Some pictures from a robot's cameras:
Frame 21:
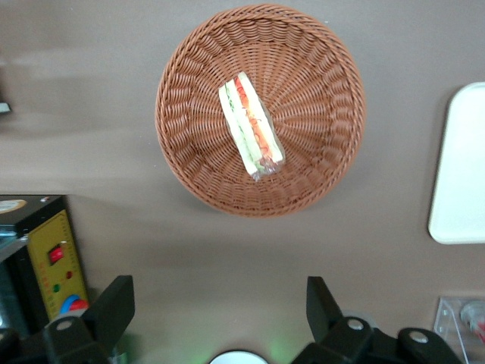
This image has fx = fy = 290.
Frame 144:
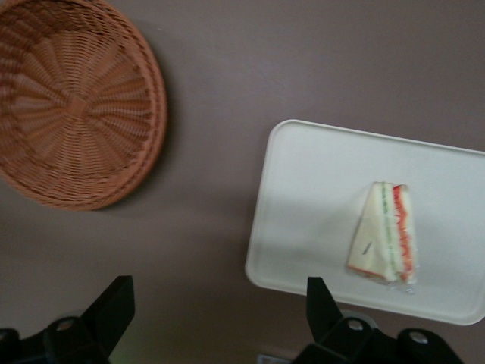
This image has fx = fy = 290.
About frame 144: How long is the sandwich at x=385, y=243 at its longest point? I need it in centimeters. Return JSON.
{"result_cm": 13.7}
